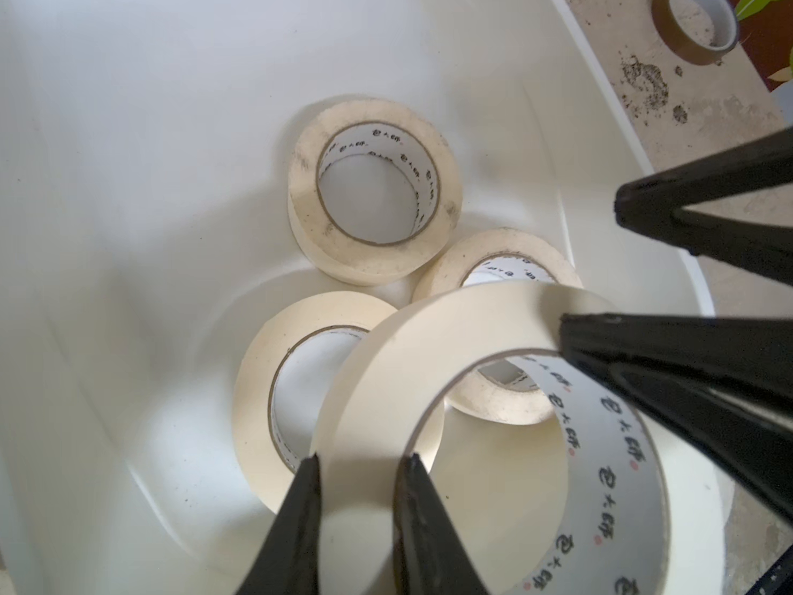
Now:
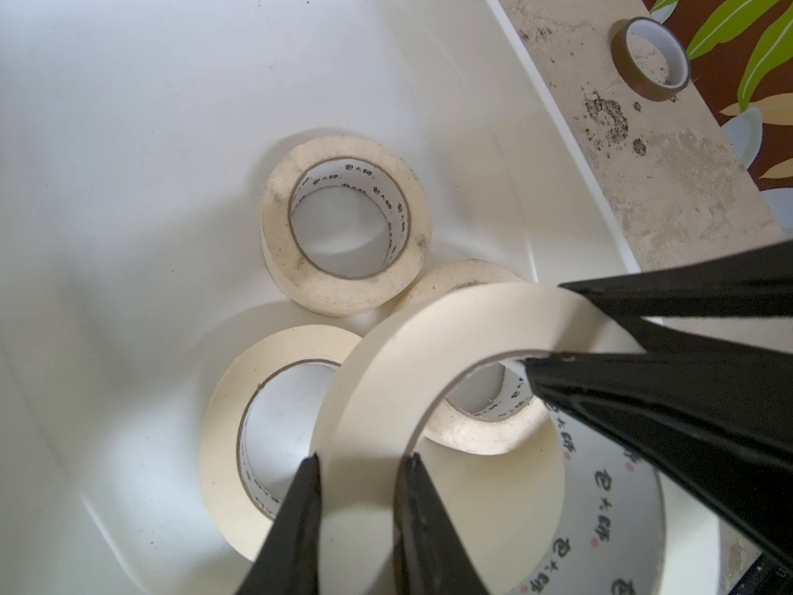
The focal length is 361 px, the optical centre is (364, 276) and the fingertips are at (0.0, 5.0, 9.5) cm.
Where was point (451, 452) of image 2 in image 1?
[478, 424]
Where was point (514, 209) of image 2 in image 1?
[547, 176]
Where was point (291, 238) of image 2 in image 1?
[319, 204]
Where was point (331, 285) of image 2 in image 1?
[360, 252]
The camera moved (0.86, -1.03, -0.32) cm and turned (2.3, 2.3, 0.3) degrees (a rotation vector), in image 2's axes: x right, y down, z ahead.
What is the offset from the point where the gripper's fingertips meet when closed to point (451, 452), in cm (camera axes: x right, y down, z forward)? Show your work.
Match in image 1: (478, 424)
Lens distortion: small
With the camera's turn undone = (478, 424) rotated by (-2.3, -2.3, -0.3) degrees = (465, 439)
Parallax in x = 465 - 451 = 14 px
Pixels from centre = 465 - 364 = 101 px
Depth = (focal length * move right - pixels from centre * move ahead) / parallax = (361 * 0.86 - 101 * (-0.32)) / 14 = (310.46 - (-32.32)) / 14 = 342.78 / 14 = 24.5 cm
Right of the camera ~ 5.9 cm
Down from the camera ~ 11.2 cm
From the fingertips = (right, down, depth) - fingertips = (5.9, 11.2, 24.5) - (0.0, 5.0, 9.5) = (5.9, 6.2, 15.0) cm
Between the fingers? no
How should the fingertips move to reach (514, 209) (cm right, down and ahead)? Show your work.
Match in image 1: (547, 176)
Lens distortion: small, but non-square pixels can throw off triangulation
Estimated depth ~ 26.8 cm
Right of the camera ~ 11.1 cm
Down from the camera ~ -4.6 cm
From the fingertips = (right, down, depth) - fingertips = (11.1, -4.6, 26.8) - (0.0, 5.0, 9.5) = (11.1, -9.6, 17.3) cm
Between the fingers? no
